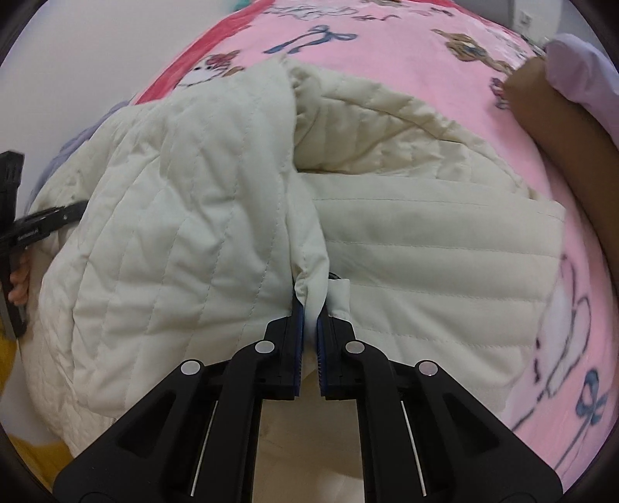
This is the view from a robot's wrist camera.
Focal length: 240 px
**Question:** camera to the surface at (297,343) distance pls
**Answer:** Around 83 millimeters.

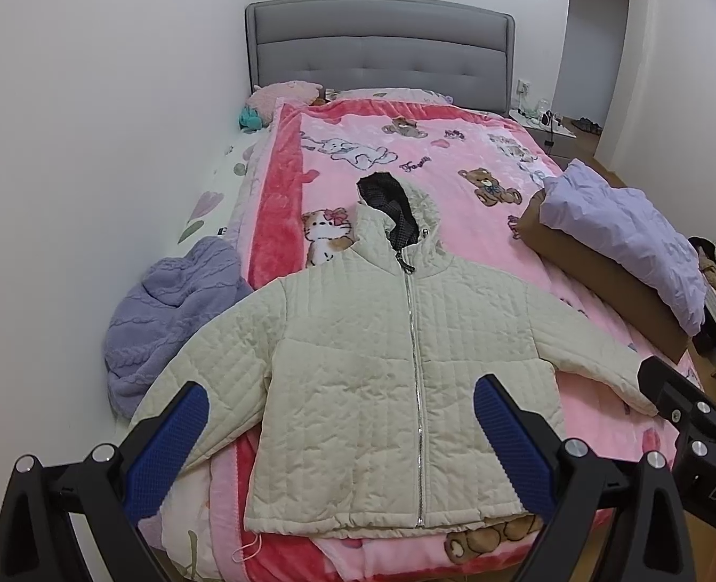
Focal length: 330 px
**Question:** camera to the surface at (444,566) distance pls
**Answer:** Around 358 millimeters.

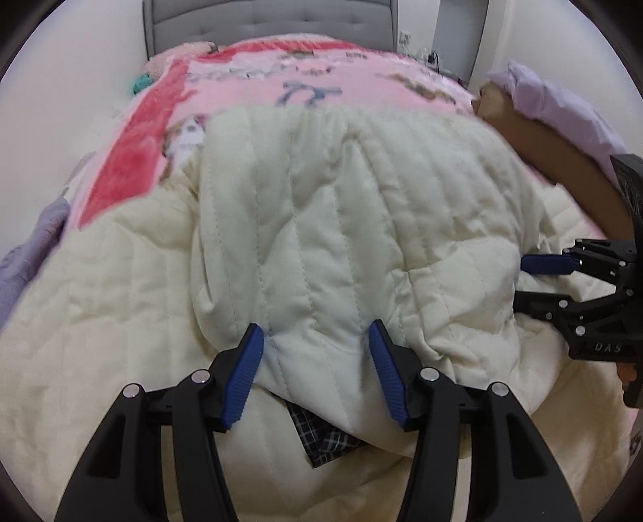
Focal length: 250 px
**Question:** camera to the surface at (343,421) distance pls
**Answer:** Around 92 millimeters.

